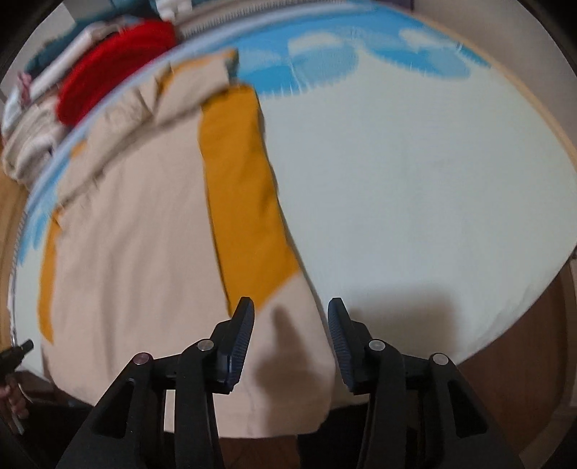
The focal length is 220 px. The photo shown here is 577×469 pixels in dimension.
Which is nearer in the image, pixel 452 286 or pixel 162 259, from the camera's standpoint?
pixel 452 286

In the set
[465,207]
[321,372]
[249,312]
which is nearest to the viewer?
[249,312]

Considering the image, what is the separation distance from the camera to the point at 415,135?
215 millimetres

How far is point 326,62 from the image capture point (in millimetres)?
299

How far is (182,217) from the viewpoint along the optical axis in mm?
217

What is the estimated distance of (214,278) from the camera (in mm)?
187

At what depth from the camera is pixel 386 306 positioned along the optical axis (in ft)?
0.55

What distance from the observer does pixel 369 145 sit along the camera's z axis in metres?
0.22

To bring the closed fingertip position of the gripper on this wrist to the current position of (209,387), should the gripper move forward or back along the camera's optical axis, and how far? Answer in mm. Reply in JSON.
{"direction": "back", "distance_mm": 69}

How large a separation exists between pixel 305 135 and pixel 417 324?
9.01 inches

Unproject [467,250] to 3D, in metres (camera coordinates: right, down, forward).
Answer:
(0.174, 0.006, 0.165)

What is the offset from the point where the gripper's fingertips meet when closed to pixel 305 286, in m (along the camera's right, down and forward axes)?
(0.012, -0.003, 0.041)

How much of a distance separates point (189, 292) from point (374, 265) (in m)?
0.17

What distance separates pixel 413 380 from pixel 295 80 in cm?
38.7

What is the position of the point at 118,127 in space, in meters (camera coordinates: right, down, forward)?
(-0.330, -0.225, 0.290)

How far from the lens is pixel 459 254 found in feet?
0.55

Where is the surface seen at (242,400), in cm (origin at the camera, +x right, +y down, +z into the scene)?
(-4.0, 13.6, 15.5)

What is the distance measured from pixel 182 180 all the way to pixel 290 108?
170mm

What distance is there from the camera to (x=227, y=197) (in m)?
0.21

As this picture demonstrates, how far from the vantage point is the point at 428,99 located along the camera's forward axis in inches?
9.17

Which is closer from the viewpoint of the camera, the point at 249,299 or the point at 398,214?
the point at 249,299

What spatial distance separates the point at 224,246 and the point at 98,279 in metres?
0.21

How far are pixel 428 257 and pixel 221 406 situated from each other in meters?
0.23

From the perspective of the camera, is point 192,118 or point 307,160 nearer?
point 307,160

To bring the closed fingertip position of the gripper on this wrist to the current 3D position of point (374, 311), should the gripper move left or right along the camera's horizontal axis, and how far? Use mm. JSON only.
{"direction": "right", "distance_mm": 70}

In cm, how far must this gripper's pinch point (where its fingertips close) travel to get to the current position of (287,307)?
3.9

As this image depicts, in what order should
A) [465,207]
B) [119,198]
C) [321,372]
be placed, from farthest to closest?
[119,198] > [465,207] > [321,372]
